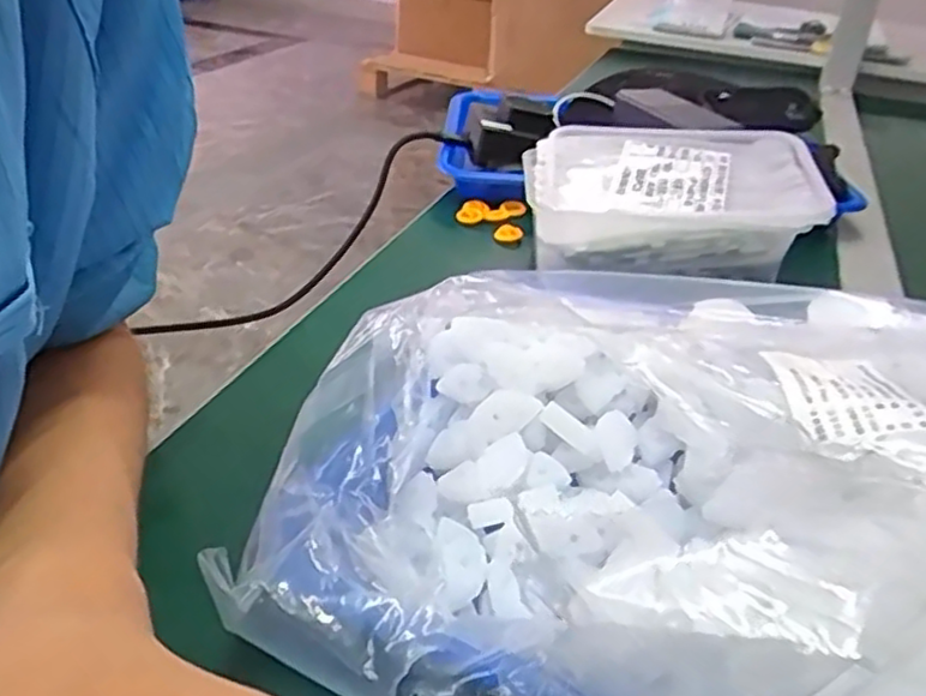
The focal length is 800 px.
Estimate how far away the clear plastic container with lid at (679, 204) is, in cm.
51.9
